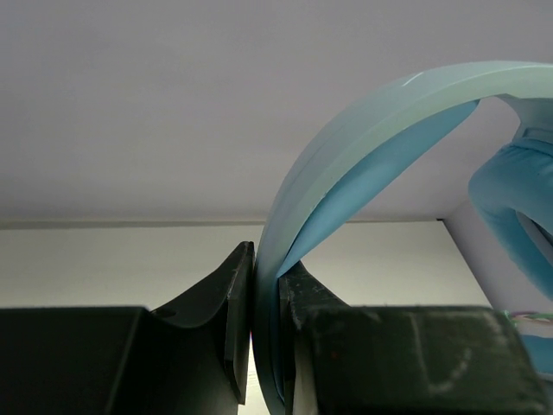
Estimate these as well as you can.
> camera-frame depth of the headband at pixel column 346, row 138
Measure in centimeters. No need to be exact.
10 centimeters
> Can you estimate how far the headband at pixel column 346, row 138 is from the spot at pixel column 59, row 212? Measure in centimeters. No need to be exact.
70 centimeters
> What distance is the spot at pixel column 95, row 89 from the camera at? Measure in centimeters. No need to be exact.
46 centimeters
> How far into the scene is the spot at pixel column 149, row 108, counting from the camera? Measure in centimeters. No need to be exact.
50 centimeters
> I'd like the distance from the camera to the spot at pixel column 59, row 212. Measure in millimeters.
640 millimeters
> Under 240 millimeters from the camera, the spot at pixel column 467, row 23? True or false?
false
